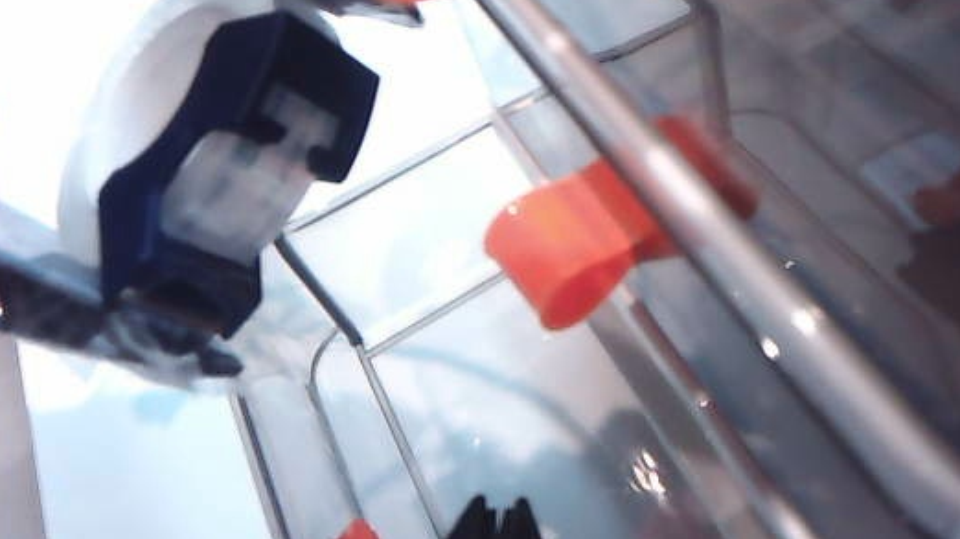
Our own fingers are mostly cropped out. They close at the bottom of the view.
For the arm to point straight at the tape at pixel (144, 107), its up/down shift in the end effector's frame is 3.6 centimeters up.
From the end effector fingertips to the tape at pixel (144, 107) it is 6.9 centimeters.
